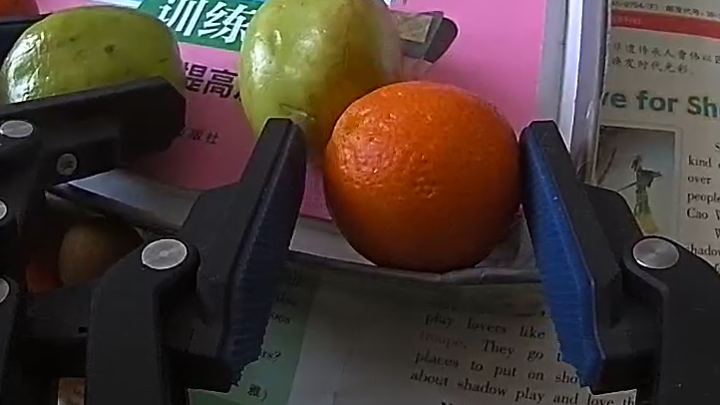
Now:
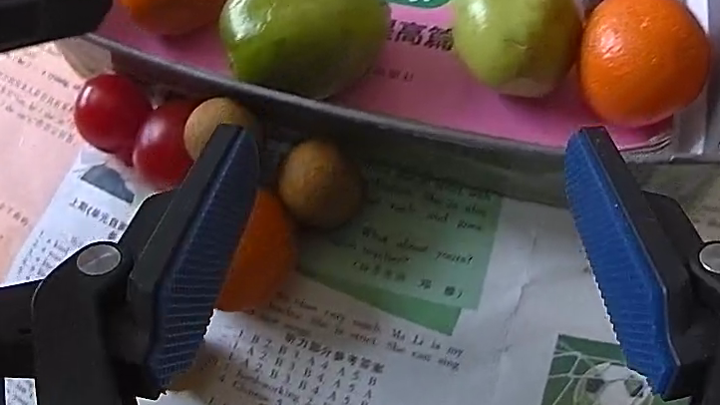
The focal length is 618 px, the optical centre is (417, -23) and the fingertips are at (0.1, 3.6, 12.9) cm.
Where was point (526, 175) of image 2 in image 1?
[339, 263]
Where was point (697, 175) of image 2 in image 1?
[521, 294]
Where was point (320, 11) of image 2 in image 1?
[84, 76]
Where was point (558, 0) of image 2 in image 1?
[353, 50]
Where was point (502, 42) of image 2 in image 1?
[276, 107]
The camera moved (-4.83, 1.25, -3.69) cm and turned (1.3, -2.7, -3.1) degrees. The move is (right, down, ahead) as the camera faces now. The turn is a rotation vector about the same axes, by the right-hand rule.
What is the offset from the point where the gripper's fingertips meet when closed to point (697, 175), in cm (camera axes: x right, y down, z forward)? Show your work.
Same point in image 1: (521, 294)
Lens distortion: too large to triangulate
Estimated depth ≈ 13.8 cm
Right of the camera ≈ 7.0 cm
Down from the camera ≈ 5.0 cm
From the fingertips = (right, down, depth) - fingertips = (7.0, 5.0, 13.8) - (0.1, 3.6, 12.9) = (6.9, 1.4, 0.9) cm
Between the fingers? no
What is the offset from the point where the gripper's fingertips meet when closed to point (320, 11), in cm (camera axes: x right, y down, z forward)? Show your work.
Same point in image 1: (84, 76)
Lens distortion: too large to triangulate
Estimated depth ≈ 17.3 cm
Right of the camera = (x - centre x) · depth / focal length = (320 - 417) · 17.3 / 618 = -2.7 cm
Down from the camera = (y - centre y) · depth / focal length = (11 - (-23)) · 17.3 / 618 = 1.0 cm
From the fingertips = (right, down, depth) - fingertips = (-2.7, 1.0, 17.3) - (0.1, 3.6, 12.9) = (-2.8, -2.6, 4.4) cm
Between the fingers? no
